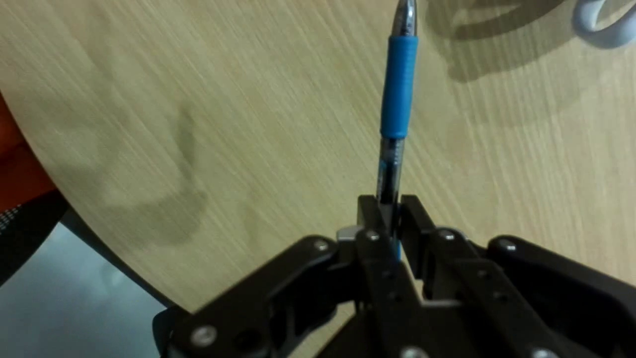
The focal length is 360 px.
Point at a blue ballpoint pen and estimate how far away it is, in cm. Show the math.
Position in the image: (403, 40)
Edge pixels: (381, 116), (409, 119)
Span in pixels = sqrt((409 - 381)**2 + (119 - 116)**2) = 28 px
Physical span ~ 1.1 cm
Distance from the camera = focal length * physical span / span in pixels = 360 * 1.1 / 28 = 14.1 cm
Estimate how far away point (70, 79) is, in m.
0.308
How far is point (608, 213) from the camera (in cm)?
37.0
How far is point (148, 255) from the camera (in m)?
0.402
